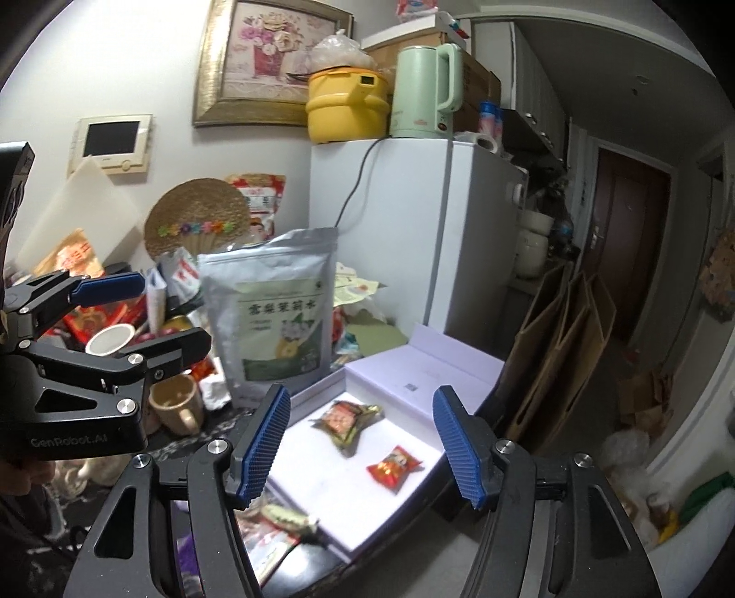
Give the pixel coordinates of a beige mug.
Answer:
(177,405)

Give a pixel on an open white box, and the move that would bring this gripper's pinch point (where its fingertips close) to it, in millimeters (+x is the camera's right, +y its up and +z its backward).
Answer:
(331, 488), offset (-42, -196, -197)

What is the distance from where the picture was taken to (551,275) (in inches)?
35.17

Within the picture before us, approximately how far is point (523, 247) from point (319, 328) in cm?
100.1

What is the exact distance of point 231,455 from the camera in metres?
0.07

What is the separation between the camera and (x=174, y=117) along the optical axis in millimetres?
475

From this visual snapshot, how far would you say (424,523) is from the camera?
1.636 feet

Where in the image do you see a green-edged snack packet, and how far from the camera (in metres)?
(347, 421), 0.390 metres

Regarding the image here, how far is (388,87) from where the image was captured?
60.0cm

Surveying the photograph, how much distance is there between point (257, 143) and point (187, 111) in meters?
0.24

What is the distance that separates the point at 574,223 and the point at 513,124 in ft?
5.82

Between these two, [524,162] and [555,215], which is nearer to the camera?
[524,162]

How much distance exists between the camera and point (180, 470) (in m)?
0.07

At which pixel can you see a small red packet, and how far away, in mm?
(395, 465), 336 mm

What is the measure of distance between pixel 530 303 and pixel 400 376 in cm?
85.9

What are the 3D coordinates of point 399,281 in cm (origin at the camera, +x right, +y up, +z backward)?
(8.7, 7.4, -64.5)

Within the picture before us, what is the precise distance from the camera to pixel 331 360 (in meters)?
0.52

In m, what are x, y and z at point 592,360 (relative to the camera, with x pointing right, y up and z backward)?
(0.520, -0.106, -0.476)

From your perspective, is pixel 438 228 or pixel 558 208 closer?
pixel 438 228

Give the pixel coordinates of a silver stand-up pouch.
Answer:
(276,318)

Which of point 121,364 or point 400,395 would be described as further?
point 400,395

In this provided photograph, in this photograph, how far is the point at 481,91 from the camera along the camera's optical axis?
0.63 metres
